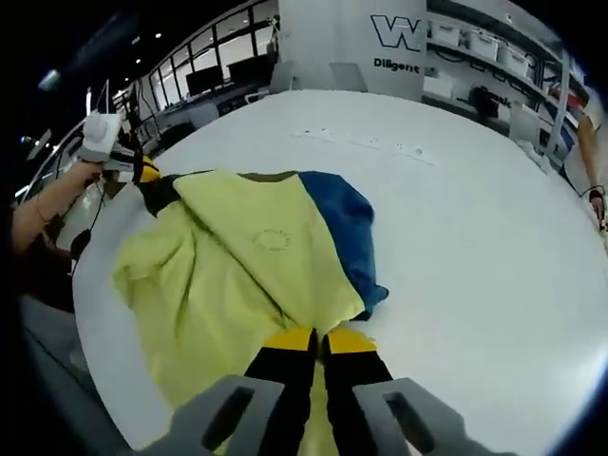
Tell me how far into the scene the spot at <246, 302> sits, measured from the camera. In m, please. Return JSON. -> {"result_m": 0.144}
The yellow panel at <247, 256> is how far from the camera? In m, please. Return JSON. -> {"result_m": 0.164}
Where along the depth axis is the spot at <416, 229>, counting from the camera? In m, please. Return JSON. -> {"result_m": 0.195}
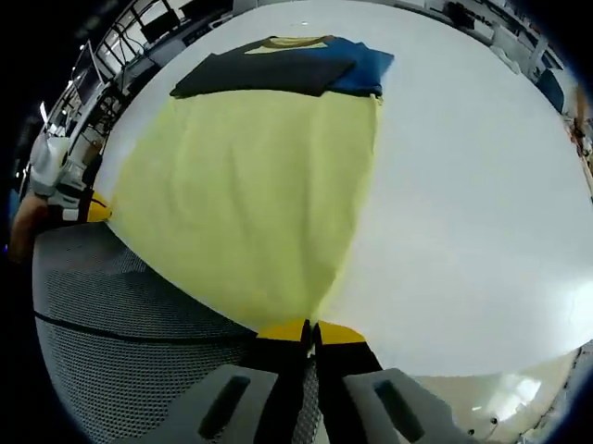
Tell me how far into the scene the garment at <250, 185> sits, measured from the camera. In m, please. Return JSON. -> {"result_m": 0.157}
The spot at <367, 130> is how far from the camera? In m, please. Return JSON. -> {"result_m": 0.157}
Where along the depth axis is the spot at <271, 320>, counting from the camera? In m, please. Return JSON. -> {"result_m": 0.130}
